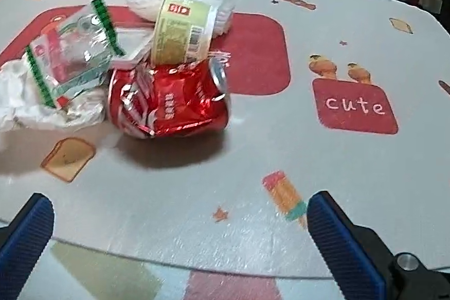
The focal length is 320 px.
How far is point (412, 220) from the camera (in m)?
0.199
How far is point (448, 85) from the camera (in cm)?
31.9
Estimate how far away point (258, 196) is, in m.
0.232
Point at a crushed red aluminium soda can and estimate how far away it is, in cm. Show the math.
Location: (168, 100)
Opposite edges: (108, 102), (228, 95)
Span in pixels = sqrt((228 - 108)^2 + (102 - 95)^2) = 120 px
Physical span ≈ 9.5 cm
Distance = focal length * physical span / span in pixels = 320 * 9.5 / 120 = 25.3 cm
